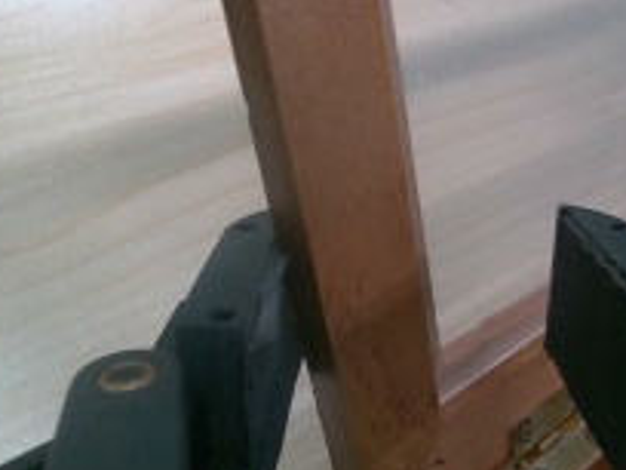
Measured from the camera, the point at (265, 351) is 79 mm away.
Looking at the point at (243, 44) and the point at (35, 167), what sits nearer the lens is the point at (243, 44).
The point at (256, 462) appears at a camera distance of 76 mm.
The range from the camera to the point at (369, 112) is 83 mm.
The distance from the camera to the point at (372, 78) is 82 mm.
